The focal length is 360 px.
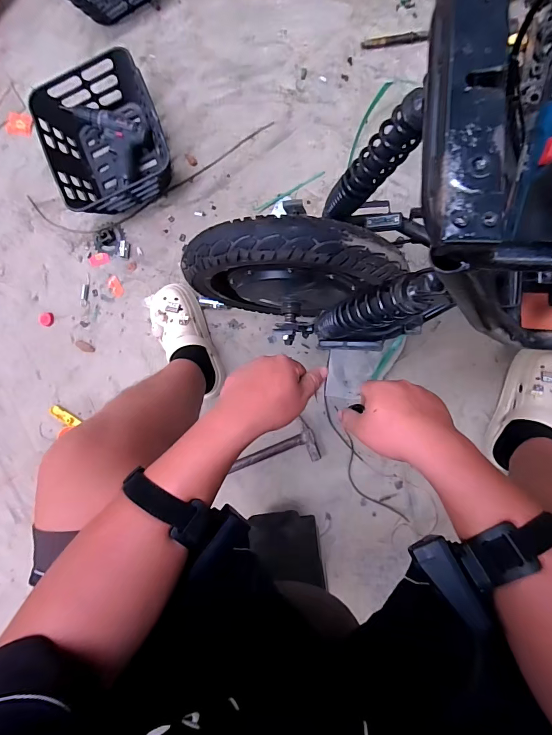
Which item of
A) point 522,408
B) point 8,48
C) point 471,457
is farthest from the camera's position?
point 8,48

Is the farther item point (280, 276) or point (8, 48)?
point (8, 48)

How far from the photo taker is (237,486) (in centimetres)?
86.0

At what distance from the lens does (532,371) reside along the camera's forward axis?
2.477 feet

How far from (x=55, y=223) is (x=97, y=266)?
17.8 cm

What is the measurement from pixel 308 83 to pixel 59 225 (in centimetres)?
74.7

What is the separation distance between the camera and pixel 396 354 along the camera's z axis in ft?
2.707

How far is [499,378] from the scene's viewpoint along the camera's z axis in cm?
82.2

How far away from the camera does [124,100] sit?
95.1 centimetres

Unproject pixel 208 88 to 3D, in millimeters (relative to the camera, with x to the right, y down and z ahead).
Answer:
(-175, -726, 936)

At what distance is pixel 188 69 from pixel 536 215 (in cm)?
105.0

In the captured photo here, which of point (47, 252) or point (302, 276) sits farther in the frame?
point (47, 252)

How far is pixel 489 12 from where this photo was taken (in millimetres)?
225

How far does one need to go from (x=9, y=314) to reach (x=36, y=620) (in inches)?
37.61

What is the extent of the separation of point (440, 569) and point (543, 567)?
0.239 feet

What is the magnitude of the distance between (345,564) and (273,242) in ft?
2.426

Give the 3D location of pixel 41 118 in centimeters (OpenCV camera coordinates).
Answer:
(-57.8, -61.4, 88.6)

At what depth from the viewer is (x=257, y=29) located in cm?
94.3

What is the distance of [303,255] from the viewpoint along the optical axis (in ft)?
1.562

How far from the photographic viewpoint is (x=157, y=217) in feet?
3.049

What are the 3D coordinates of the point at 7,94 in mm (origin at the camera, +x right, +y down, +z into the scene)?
(-764, -776, 1023)

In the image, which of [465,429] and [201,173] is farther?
[201,173]

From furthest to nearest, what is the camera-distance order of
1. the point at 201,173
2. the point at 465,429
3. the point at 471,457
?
the point at 201,173, the point at 465,429, the point at 471,457
